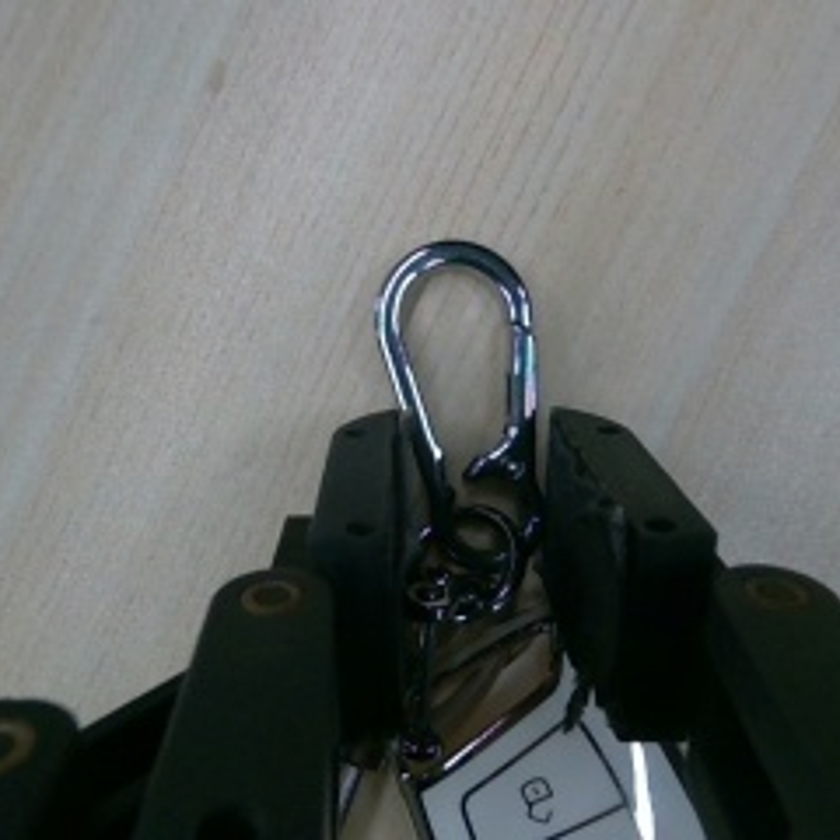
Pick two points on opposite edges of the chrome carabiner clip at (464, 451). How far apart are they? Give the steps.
Physical size: about 4.5 cm
Opposite edges: (447, 241), (474, 566)
Size in pixels = sqrt((474 - 447)^2 + (566 - 241)^2) = 326 px
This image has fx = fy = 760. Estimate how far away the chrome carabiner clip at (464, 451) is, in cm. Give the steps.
Distance from the camera = focal length * physical size / size in pixels = 760 * 4.5 / 326 = 10.5 cm
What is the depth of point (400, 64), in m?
0.107
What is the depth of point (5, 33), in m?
0.108
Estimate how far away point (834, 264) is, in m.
0.109
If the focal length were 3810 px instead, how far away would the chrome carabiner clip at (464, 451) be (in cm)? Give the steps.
Distance from the camera = focal length * physical size / size in pixels = 3810 * 4.5 / 326 = 52.6 cm
